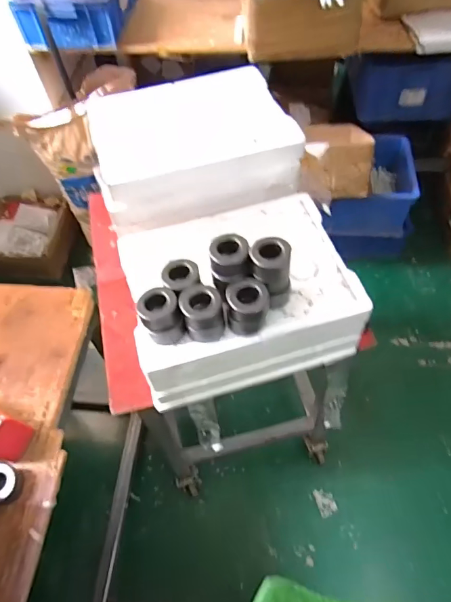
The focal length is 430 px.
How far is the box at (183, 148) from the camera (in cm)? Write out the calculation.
Opposite edges: (95, 175), (302, 131)
True size ≈ 44.0 cm
Apparent size = sqrt((302 - 95)^2 + (175 - 131)^2) = 212 px
Depth = focal length * true size / apparent size = 430 * 44.0 / 212 = 89.2 cm
